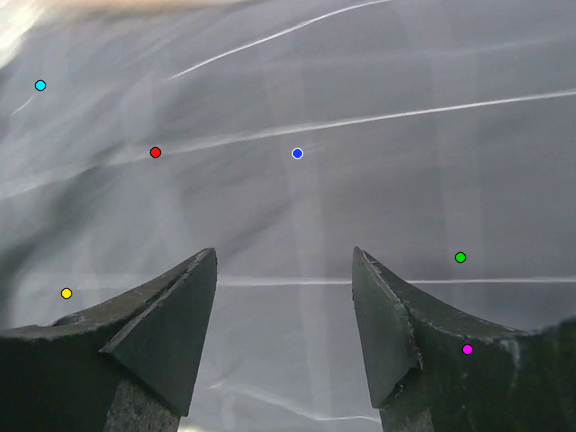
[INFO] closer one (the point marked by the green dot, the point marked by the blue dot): the point marked by the green dot
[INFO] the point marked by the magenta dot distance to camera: 5 cm
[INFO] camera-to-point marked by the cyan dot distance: 29 cm
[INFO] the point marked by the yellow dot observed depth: 28 cm
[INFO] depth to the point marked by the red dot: 26 cm
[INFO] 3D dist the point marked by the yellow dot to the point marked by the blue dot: 22 cm
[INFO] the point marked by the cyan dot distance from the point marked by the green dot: 34 cm
